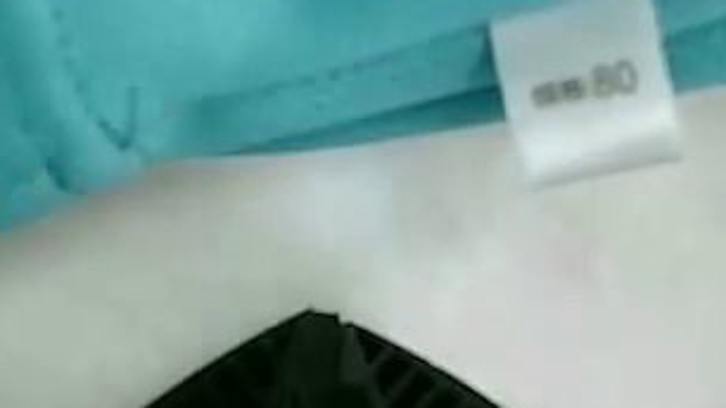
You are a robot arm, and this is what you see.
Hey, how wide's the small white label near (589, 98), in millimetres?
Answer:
16 mm
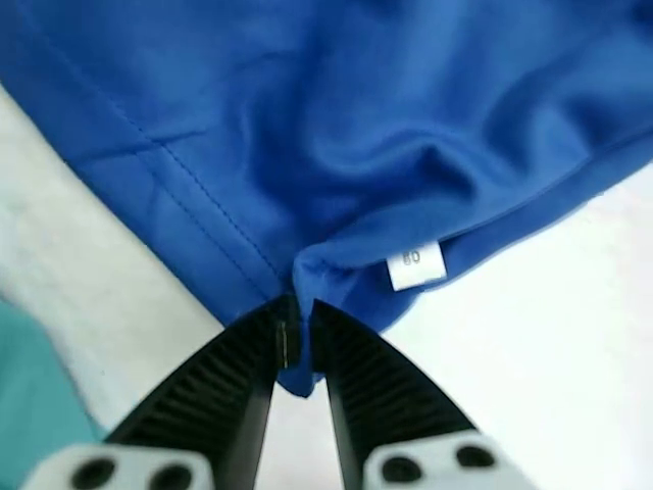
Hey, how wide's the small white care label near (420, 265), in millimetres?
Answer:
10 mm
